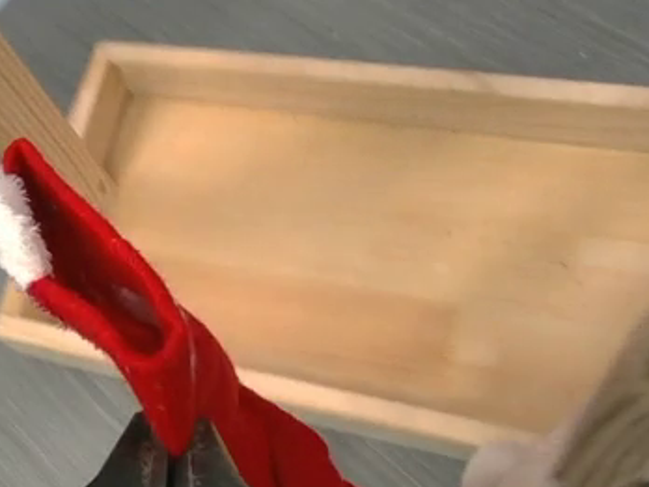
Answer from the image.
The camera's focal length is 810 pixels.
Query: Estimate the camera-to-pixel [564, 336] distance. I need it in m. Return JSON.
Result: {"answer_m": 0.519}
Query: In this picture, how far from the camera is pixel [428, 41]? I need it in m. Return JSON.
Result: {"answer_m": 0.628}
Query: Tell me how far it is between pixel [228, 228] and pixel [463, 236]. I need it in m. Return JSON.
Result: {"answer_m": 0.159}
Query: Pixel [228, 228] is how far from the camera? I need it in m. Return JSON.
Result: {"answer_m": 0.578}
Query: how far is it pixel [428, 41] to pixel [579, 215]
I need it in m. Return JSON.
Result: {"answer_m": 0.174}
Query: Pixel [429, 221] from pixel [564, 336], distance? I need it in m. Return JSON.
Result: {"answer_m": 0.113}
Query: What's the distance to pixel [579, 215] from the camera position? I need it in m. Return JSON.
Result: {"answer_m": 0.551}
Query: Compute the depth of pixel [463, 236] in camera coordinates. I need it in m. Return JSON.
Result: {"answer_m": 0.555}
